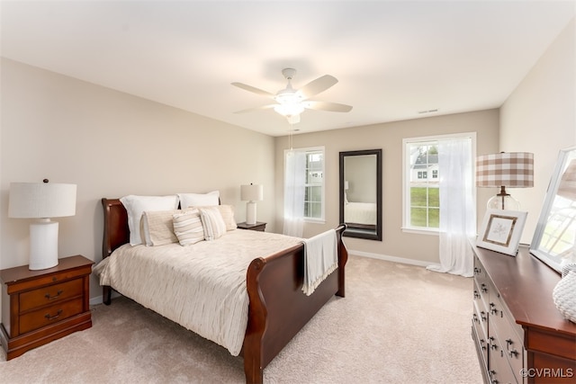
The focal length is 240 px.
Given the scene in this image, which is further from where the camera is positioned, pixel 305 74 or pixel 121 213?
pixel 121 213

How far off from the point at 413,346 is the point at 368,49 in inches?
102

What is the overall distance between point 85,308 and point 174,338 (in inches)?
38.5

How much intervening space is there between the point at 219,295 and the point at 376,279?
8.57 ft

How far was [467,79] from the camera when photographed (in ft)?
8.64

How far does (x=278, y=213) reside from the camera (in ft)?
18.9

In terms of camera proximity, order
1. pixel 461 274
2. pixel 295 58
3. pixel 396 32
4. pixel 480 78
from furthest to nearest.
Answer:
1. pixel 461 274
2. pixel 480 78
3. pixel 295 58
4. pixel 396 32

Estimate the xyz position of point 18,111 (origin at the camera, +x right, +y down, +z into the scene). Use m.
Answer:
(-2.56, -0.77, 2.30)

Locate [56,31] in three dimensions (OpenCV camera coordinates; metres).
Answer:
(-1.76, -1.22, 1.84)

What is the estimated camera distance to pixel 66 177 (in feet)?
8.52

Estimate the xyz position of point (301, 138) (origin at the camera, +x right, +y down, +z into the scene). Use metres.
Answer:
(0.31, -1.21, 5.42)

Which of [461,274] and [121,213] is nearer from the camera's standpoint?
[121,213]

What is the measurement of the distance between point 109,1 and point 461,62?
9.35 ft

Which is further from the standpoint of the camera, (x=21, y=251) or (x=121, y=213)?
(x=121, y=213)

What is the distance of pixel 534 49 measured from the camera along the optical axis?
6.66 ft

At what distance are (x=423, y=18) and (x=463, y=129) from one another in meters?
2.83

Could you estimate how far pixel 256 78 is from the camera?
2566mm

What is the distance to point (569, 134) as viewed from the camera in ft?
5.57

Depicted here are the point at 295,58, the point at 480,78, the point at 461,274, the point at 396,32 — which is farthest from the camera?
the point at 461,274

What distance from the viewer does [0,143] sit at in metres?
2.21

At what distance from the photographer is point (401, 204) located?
4324mm

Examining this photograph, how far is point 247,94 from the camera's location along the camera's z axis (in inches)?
121

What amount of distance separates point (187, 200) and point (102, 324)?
1615mm
